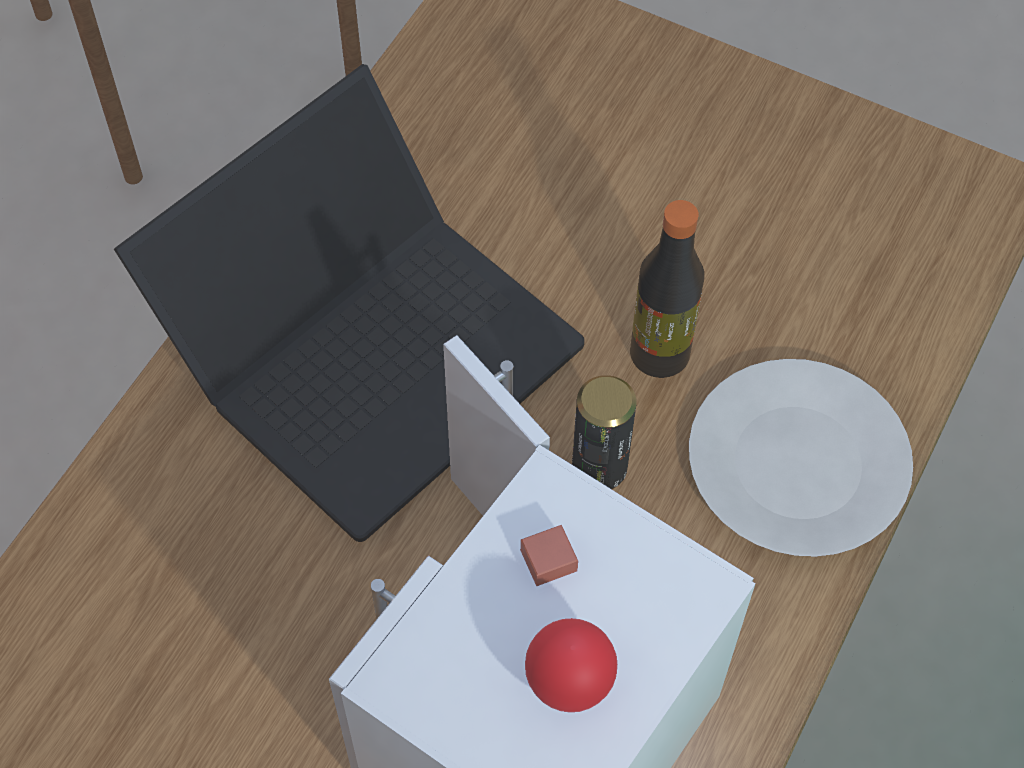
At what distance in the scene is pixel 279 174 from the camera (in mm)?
1607

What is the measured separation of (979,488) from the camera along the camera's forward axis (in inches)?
91.64

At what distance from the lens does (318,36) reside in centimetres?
273.9

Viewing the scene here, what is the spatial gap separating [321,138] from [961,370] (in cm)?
66.8

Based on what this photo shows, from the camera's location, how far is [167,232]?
1550 millimetres

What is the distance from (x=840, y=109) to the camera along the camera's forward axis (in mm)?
1834

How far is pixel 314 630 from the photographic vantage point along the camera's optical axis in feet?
5.000

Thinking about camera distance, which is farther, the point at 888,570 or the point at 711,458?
the point at 888,570

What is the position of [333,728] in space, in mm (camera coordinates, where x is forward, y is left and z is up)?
(1478, 156, -302)

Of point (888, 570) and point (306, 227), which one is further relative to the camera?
point (888, 570)

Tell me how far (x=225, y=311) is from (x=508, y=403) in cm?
37.7

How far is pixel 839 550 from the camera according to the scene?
60.85 inches

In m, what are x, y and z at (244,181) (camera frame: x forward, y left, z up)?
(1.586, 0.252, 0.191)

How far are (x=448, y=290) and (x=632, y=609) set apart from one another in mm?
525

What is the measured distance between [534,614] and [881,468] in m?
0.479

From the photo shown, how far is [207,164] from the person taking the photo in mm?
2606

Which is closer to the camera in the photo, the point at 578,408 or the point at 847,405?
the point at 578,408

